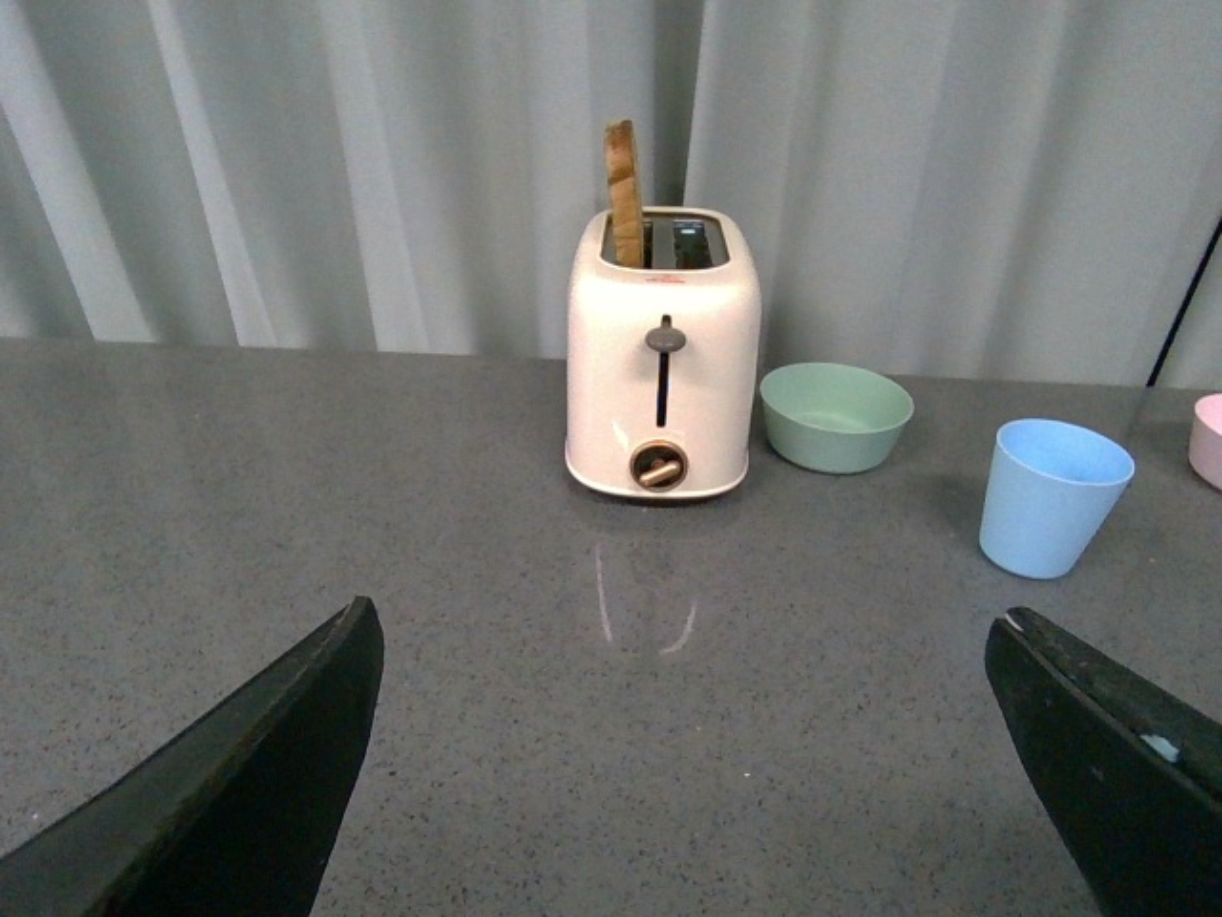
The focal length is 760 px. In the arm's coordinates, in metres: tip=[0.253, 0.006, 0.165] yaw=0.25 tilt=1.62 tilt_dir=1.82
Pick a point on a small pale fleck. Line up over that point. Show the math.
Small pale fleck: pixel (1158, 744)
Where the gripper would land: below the picture
Gap right in the picture: about 0.043 m
Gap up in the picture: about -0.029 m (as if seen from straight overhead; perspective puts the point's pixel above the landing spot)
Picture right, in the arm's axes = (cos(yaw), sin(yaw)) = (cos(0.25), sin(0.25)) = (0.969, 0.247)
Picture up, in the arm's axes = (-sin(yaw), cos(yaw)) = (-0.247, 0.969)
Move = gap right * picture right + gap up * picture up = 0.043 * (0.969, 0.247) + (-0.029) * (-0.247, 0.969) = (0.049, -0.017) m
Goal = tip + move = (0.253, 0.006) + (0.049, -0.017) = (0.302, -0.011) m
Distance to move = sqrt(0.049^2 + (-0.017)^2) = 0.052 m
Lined up to begin with (within 0.02 m)? 0.052 >= 0.02, so no
